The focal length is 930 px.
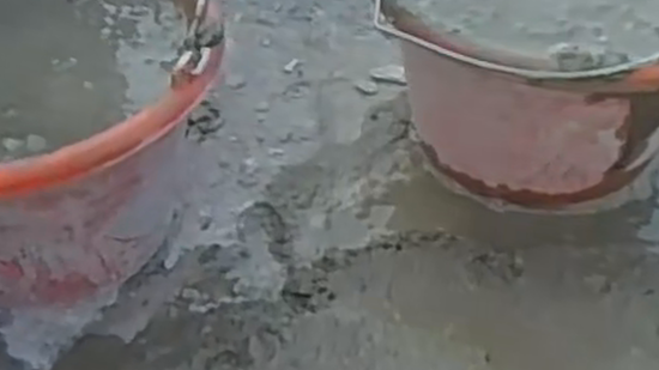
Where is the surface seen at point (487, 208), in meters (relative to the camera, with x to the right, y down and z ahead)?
(0.103, 0.015, 0.620)

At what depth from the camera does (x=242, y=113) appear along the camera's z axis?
697mm

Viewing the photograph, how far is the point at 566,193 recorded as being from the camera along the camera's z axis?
60.3 centimetres

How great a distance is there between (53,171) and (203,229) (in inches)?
7.47

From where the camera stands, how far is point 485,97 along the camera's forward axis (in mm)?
548

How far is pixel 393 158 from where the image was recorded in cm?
65.9

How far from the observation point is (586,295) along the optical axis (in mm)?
562

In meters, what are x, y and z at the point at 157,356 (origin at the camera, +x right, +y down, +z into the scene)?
(-0.100, 0.099, 0.537)

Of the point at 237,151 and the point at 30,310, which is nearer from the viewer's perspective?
the point at 30,310

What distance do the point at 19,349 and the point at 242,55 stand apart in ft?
0.995

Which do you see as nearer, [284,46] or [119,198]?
[119,198]

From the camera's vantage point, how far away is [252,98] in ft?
2.322

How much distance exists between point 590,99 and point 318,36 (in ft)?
0.957

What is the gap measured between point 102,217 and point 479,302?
0.226 metres

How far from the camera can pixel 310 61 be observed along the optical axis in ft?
2.417

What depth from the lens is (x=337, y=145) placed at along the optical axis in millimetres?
670

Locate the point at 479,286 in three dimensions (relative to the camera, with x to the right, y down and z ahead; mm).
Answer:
(90, 61, 569)

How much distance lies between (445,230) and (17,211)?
272 millimetres

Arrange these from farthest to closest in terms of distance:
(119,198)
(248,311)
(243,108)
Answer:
(243,108) > (248,311) > (119,198)

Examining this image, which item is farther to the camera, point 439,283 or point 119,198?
point 439,283

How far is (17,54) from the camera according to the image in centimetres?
51.6

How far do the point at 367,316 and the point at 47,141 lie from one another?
21.2 centimetres

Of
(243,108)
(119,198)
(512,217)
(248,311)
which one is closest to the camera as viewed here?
(119,198)
